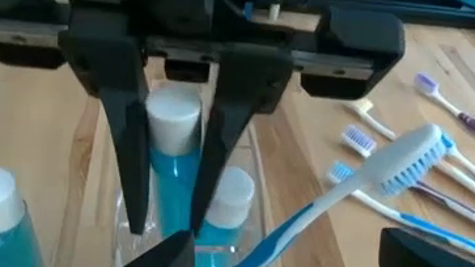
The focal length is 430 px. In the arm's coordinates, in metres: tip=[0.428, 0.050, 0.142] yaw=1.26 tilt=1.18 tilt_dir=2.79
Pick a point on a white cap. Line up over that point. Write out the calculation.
White cap: pixel (174, 123)
Where the gripper would land: below the image
Offset right in the image: about -0.041 m
Offset up in the image: about 0.065 m
Image right, in the arm's axes = (cos(yaw), sin(yaw)) = (cos(1.26), sin(1.26)) = (0.306, 0.952)
Image up, in the arm's axes = (-sin(yaw), cos(yaw)) = (-0.952, 0.306)
Move = offset right * image right + offset up * image up = -0.041 * (0.306, 0.952) + 0.065 * (-0.952, 0.306) = (-0.074, -0.019) m
Goal = tip + move = (0.428, 0.050) + (-0.074, -0.019) = (0.354, 0.031) m
Length of the move = sqrt((-0.074)^2 + (-0.019)^2) = 0.076 m
Lined up to begin with (within 0.02 m)? 0.076 >= 0.02, so no
